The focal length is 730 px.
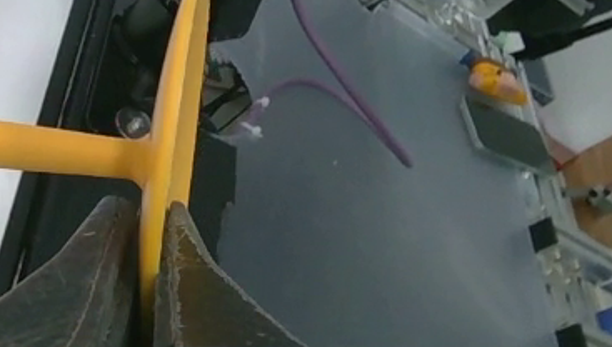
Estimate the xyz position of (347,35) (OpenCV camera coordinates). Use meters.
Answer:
(0.041, -0.144, 0.767)

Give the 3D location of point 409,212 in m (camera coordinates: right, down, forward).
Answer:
(0.089, 0.034, 0.681)

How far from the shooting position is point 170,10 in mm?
477

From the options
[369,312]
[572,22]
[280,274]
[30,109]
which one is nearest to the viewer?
[30,109]

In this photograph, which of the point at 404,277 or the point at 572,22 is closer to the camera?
the point at 404,277

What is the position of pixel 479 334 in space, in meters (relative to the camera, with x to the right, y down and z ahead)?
(0.143, 0.136, 0.663)

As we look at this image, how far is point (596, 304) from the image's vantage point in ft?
2.674

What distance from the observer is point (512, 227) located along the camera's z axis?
31.29 inches

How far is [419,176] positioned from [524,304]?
0.154 metres

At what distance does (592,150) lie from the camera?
280.1 cm

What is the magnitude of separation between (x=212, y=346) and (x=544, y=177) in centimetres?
86.2

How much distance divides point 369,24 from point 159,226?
0.718 m

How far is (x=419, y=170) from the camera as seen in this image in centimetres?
73.0

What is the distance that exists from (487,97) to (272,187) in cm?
42.0

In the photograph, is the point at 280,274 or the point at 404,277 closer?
the point at 280,274

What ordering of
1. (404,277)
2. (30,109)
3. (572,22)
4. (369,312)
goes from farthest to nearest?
(572,22) → (404,277) → (369,312) → (30,109)

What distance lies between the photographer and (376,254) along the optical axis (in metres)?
0.618

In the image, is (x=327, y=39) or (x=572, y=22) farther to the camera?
(x=572, y=22)

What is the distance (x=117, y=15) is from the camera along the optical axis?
0.530 metres

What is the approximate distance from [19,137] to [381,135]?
0.593 metres

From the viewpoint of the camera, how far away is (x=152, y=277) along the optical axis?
108mm

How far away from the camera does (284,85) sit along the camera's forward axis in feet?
2.113

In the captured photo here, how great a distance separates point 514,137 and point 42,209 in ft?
2.009
